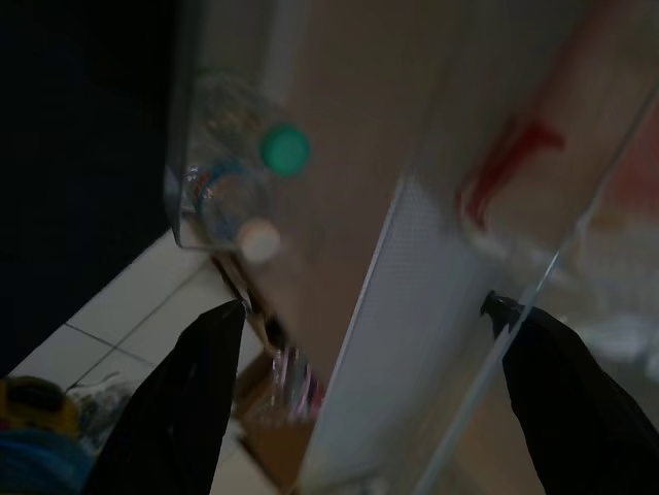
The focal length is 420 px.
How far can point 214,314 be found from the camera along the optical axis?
10.2 centimetres

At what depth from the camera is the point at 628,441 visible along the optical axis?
0.064 metres

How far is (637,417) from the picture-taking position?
0.064 metres

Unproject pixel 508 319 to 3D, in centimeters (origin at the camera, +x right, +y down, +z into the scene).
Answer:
(3.5, 1.5, 8.2)

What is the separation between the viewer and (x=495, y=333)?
3.58 inches

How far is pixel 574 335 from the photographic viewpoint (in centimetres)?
8.0

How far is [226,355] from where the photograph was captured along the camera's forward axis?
0.093 m

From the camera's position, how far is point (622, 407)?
0.218ft

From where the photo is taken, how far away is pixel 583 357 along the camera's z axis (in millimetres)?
77

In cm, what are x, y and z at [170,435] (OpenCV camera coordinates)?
(-2.6, 3.1, 6.7)

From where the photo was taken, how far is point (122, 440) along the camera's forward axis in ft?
0.214

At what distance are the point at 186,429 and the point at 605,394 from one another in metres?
0.072

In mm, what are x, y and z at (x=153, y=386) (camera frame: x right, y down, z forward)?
(-31, 25, 74)
